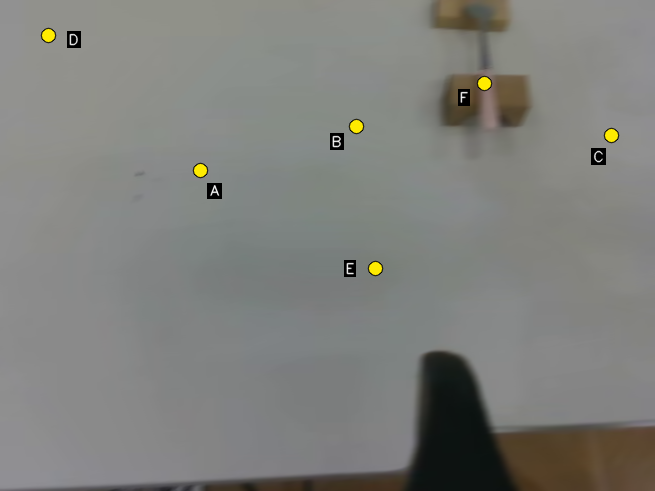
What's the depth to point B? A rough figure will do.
22 inches
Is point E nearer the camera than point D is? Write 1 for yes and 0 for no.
1
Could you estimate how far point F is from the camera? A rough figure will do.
21 inches
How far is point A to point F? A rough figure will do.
9 inches
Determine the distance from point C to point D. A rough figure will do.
19 inches
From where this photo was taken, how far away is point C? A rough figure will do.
22 inches
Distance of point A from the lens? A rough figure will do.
21 inches
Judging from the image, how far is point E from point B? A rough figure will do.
5 inches
